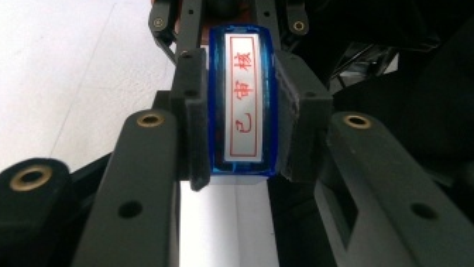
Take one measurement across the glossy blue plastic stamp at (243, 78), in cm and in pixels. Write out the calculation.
Real size ≈ 5.5 cm
Edge pixels: (243, 26), (243, 174)
Size in the image = 174 - 26 = 148 px
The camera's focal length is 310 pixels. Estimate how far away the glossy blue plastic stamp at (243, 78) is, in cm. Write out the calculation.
Depth = focal length · real size / size in the image = 310 · 5.5 / 148 = 11.5 cm
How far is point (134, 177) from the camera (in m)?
0.06
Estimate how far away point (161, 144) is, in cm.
7.0
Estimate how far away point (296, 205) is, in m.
0.28
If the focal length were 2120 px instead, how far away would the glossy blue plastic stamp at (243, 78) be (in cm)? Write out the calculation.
Depth = focal length · real size / size in the image = 2120 · 5.5 / 148 = 78.8 cm
